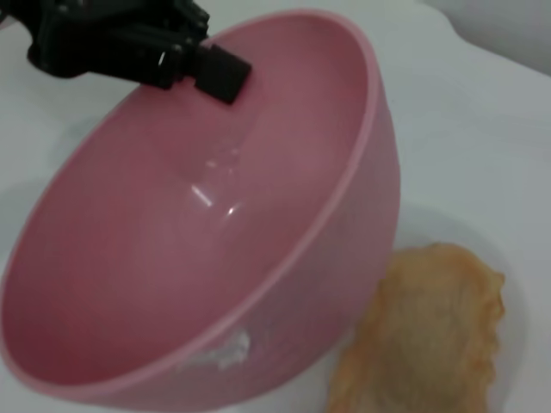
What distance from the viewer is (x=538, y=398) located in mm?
229

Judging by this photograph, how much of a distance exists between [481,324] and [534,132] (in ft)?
0.469

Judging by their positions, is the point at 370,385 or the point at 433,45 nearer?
the point at 370,385

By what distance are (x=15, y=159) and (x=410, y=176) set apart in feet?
1.006

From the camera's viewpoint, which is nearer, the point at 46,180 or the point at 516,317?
the point at 516,317

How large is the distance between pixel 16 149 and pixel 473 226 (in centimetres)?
35.3

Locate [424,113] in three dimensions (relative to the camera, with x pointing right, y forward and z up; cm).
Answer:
(9.7, 35.5, 6.4)

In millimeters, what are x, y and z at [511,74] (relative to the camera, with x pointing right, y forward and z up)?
(159, 363, 92)

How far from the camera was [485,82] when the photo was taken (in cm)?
36.3

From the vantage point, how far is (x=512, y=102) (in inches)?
13.56

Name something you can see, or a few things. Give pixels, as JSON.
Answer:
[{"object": "bowl", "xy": [171, 241]}]

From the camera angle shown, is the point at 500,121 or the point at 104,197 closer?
the point at 104,197

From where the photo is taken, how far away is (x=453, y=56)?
38.9 cm

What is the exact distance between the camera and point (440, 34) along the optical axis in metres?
0.410

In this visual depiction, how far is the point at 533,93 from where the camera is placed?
1.137 feet

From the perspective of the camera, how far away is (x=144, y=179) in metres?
0.221

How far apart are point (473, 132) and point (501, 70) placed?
0.219 feet

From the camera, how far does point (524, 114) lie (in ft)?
1.103
